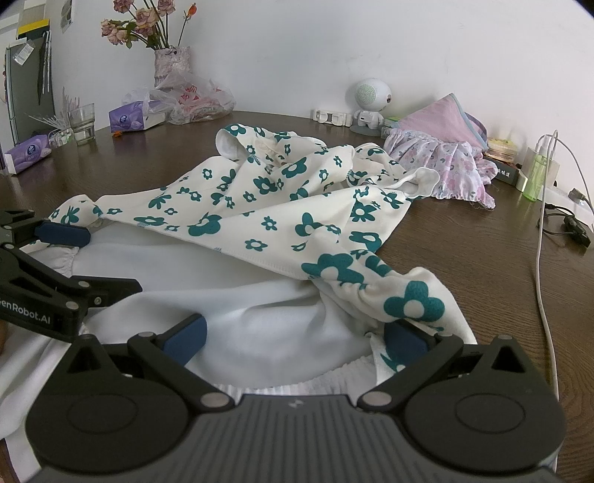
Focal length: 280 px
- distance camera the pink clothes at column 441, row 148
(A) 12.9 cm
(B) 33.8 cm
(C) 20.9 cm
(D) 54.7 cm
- (B) 33.8 cm
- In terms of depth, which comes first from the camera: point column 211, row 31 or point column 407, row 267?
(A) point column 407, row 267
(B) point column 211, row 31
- (A) point column 407, row 267
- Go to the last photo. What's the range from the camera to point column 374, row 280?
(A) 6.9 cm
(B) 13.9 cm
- (B) 13.9 cm
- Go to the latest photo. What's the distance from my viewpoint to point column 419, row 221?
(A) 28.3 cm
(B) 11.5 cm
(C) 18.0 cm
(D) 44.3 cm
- (A) 28.3 cm
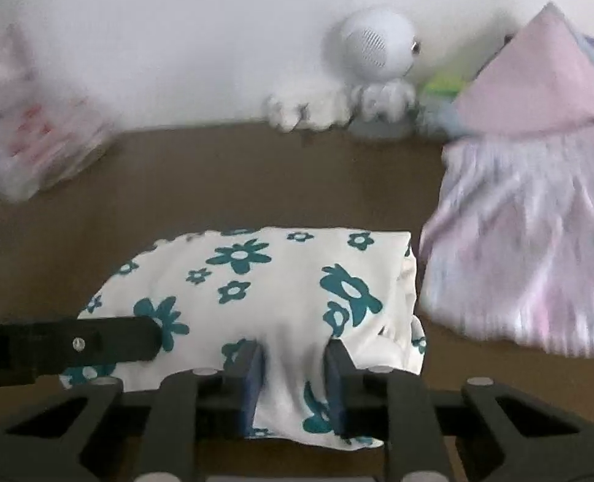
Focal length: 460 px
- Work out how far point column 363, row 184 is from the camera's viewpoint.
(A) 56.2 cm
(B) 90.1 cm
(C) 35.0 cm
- (C) 35.0 cm
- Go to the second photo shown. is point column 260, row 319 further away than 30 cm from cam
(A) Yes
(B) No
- (B) No
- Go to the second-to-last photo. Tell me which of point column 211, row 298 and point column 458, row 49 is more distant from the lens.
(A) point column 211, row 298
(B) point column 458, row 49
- (B) point column 458, row 49
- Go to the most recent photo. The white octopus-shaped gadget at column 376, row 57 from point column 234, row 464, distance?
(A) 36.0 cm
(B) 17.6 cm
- (A) 36.0 cm
